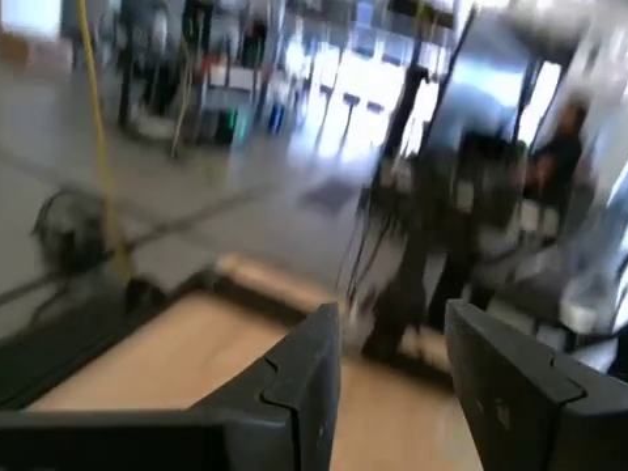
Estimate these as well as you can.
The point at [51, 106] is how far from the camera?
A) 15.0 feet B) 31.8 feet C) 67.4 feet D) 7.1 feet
A) 15.0 feet
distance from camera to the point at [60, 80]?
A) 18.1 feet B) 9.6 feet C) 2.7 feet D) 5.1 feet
A) 18.1 feet
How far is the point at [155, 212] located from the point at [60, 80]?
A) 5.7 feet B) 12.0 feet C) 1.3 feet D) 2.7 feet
B) 12.0 feet
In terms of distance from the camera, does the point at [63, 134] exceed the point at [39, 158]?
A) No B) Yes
B) Yes
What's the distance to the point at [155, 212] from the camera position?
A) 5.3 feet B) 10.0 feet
B) 10.0 feet
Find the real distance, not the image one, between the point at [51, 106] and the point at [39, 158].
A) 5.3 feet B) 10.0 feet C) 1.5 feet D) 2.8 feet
A) 5.3 feet
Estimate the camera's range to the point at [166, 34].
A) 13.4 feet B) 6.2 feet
A) 13.4 feet
